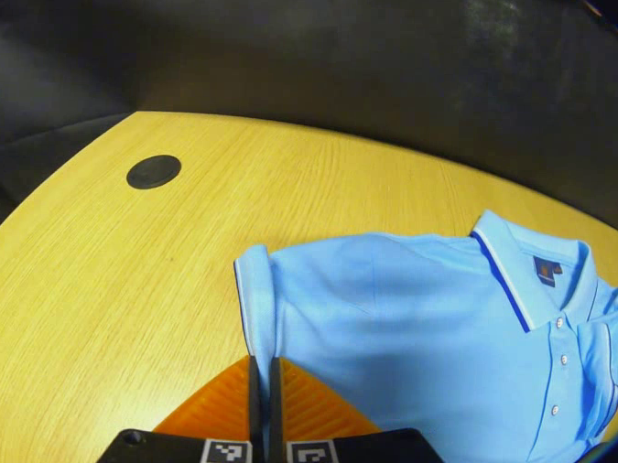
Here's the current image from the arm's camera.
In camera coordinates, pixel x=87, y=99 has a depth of 11 inches.
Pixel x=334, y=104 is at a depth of 11 inches.
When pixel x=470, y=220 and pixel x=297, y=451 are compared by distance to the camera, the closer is pixel x=297, y=451.
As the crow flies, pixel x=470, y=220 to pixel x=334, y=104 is 7 inches.
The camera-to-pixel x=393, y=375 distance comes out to 6 inches.
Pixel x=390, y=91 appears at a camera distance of 9 inches.
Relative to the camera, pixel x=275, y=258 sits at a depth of 7 inches.
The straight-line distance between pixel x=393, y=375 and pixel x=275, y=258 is 4 inches.
